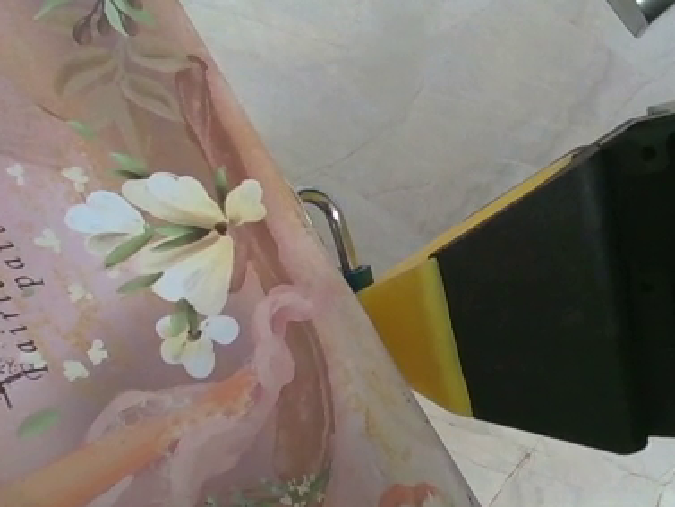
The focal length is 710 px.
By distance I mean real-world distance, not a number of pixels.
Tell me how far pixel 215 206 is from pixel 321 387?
0.037 meters

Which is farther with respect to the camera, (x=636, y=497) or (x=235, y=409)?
(x=636, y=497)

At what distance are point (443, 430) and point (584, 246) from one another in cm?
10.7

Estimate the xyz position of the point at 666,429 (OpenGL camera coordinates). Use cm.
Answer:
(6.6, -3.5, -13.4)

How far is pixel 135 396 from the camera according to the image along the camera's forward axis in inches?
4.31

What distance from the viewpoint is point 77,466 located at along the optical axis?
0.336ft

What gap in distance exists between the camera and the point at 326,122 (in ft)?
0.829

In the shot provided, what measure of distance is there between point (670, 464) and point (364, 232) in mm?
139

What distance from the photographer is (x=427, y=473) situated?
119mm

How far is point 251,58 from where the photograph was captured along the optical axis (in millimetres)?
254

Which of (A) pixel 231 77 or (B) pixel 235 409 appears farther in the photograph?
(A) pixel 231 77

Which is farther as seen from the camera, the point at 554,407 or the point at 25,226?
the point at 554,407

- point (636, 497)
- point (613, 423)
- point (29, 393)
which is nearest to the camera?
point (29, 393)

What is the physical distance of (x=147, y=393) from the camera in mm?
110

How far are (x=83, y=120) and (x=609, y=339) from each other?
103mm

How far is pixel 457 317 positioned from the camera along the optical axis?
141 millimetres

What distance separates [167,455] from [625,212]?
0.091m

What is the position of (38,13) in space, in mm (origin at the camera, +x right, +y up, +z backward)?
(-53, 42, -132)

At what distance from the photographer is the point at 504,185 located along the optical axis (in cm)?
27.0

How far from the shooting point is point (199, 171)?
0.425 feet

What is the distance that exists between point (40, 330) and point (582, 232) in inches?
3.67

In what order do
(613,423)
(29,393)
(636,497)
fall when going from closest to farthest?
1. (29,393)
2. (613,423)
3. (636,497)

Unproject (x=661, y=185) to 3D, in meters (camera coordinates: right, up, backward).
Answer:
(0.060, 0.013, -0.127)
